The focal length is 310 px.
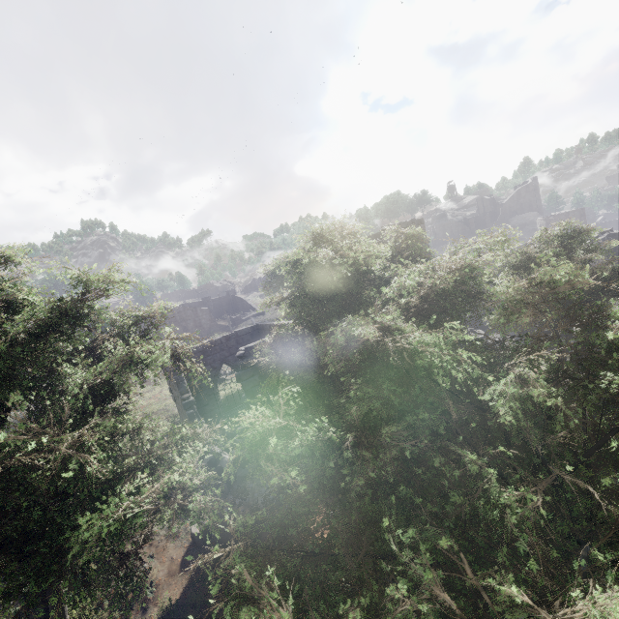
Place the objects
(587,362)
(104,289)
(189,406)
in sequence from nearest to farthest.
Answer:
1. (587,362)
2. (104,289)
3. (189,406)

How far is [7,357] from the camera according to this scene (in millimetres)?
5453

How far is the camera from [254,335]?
18.9 m

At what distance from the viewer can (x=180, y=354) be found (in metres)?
7.03

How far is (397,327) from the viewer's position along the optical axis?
4230 mm

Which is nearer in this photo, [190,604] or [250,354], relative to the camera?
[190,604]

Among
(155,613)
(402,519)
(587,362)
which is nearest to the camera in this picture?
(402,519)

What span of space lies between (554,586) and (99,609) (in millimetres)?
11164

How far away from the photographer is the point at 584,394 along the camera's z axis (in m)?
3.58

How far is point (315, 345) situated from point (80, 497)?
4123 mm

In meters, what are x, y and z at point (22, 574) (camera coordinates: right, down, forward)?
(-4.23, 3.91, 4.57)

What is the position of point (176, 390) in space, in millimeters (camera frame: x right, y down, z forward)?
(-6442, 3912, 14992)

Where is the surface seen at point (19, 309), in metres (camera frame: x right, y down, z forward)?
(-6.11, 0.01, 6.53)

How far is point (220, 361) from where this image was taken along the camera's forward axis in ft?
57.4

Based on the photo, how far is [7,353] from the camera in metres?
5.51

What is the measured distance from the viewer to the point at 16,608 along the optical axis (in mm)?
8609

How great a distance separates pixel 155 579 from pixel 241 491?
323 cm

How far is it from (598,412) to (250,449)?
14.0 feet

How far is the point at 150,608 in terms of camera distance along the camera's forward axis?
26.6ft

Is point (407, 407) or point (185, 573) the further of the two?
point (185, 573)

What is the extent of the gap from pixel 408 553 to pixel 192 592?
355 inches

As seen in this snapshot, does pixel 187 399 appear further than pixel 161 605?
Yes

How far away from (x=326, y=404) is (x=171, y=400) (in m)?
17.6
